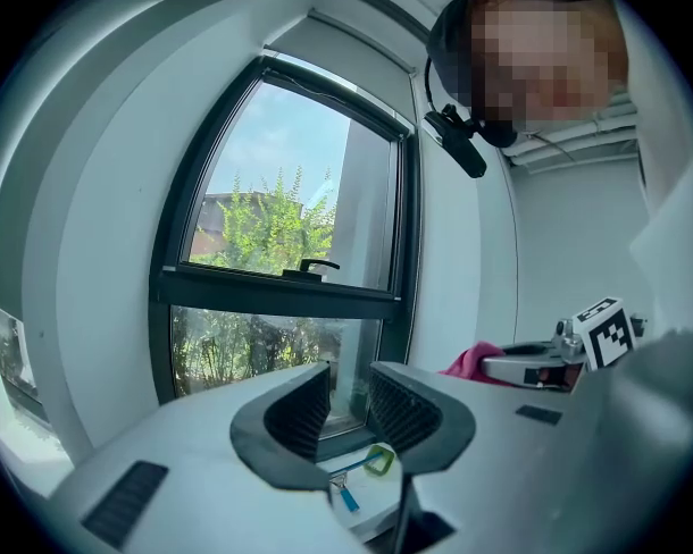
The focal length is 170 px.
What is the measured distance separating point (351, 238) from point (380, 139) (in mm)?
573

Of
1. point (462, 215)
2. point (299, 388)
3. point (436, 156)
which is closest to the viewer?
point (299, 388)

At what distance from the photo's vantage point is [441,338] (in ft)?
1.651

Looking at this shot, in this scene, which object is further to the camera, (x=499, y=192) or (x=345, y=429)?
(x=345, y=429)

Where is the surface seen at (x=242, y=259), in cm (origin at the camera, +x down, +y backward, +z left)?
(-5.1, -44.9, 29.8)

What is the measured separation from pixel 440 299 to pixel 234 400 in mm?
598

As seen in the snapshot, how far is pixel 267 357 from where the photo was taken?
487mm

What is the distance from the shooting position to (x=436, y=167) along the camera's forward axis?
579 mm

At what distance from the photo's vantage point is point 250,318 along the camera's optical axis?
0.456 metres

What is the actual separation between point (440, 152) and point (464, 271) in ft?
1.661

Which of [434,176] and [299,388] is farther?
[434,176]

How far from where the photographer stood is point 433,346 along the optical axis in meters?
0.522

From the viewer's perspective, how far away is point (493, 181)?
39.3 cm

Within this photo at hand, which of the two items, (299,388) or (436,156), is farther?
(436,156)

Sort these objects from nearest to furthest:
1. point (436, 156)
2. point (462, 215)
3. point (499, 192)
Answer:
point (499, 192)
point (462, 215)
point (436, 156)

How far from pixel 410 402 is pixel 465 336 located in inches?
19.75

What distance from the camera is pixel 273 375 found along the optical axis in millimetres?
87

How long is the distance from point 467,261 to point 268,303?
58.0cm

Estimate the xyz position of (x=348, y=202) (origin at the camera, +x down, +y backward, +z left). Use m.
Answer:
(-0.292, -0.640, -0.006)

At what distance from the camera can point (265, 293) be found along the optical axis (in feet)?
1.314

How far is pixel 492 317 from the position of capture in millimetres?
380

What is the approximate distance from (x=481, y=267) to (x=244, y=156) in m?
0.791

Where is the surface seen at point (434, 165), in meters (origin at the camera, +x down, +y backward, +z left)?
(-0.463, -0.589, -0.362)
